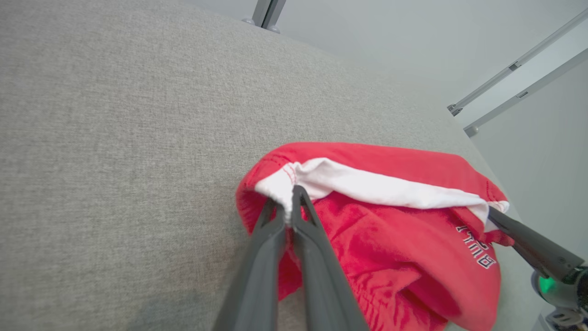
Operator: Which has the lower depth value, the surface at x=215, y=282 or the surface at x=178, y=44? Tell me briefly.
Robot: The surface at x=215, y=282 is closest.
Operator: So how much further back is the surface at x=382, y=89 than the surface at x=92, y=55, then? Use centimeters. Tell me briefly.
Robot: Looks like 21.7 cm.
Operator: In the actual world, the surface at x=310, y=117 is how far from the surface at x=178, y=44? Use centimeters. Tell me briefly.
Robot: I'd say 13.8 cm.
